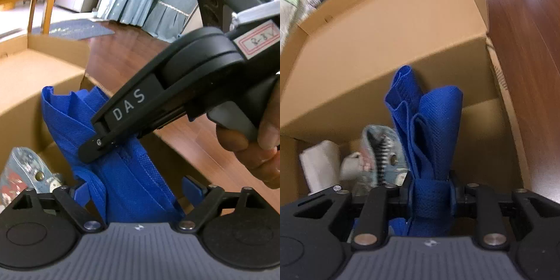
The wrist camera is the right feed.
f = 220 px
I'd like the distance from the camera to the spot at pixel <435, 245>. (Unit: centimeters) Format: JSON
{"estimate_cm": 5.8}
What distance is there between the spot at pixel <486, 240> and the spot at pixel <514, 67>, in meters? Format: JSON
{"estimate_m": 0.487}
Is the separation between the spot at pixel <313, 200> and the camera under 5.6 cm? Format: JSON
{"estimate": false}
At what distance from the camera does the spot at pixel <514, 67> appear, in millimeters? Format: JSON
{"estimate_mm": 458}
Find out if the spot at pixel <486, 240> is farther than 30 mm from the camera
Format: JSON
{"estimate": true}
